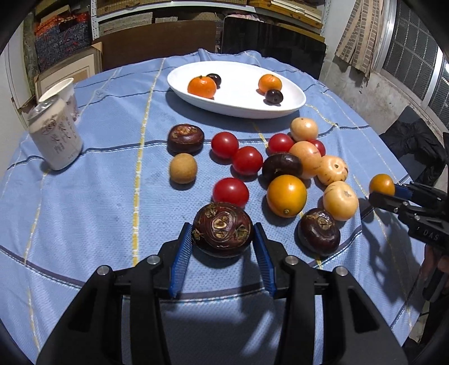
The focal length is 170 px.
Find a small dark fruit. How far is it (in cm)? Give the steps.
Location: (222, 230)
Edge pixels: (193, 224), (252, 236)
Span in the image = sqrt((252 - 193)**2 + (236 - 224)**2) = 60 px
Actual span ~ 4.1 cm
Depth = focal length * actual span / span in the image = 170 * 4.1 / 60 = 11.6 cm
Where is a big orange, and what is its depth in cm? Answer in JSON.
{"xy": [286, 193], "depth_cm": 13.6}
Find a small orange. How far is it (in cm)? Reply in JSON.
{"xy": [203, 86], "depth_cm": 23.1}
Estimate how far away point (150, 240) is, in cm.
13.3
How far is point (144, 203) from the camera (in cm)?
15.2
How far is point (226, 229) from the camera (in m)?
0.11
